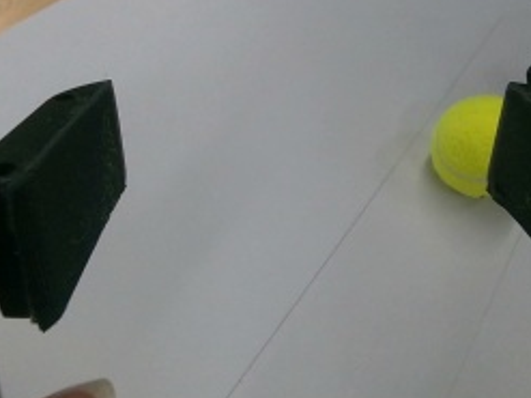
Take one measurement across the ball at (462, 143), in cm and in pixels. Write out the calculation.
Real size ≈ 6.0 cm
Endpoints: (455, 190), (470, 97)
Apparent size = sqrt((470 - 455)^2 + (190 - 97)^2) = 94 px
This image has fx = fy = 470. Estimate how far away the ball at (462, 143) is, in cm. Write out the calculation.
Depth = focal length * real size / apparent size = 470 * 6.0 / 94 = 30.0 cm
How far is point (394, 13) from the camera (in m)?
0.430
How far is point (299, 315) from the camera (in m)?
0.259
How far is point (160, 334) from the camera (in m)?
0.244
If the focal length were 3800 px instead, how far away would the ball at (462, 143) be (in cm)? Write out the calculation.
Depth = focal length * real size / apparent size = 3800 * 6.0 / 94 = 242.6 cm
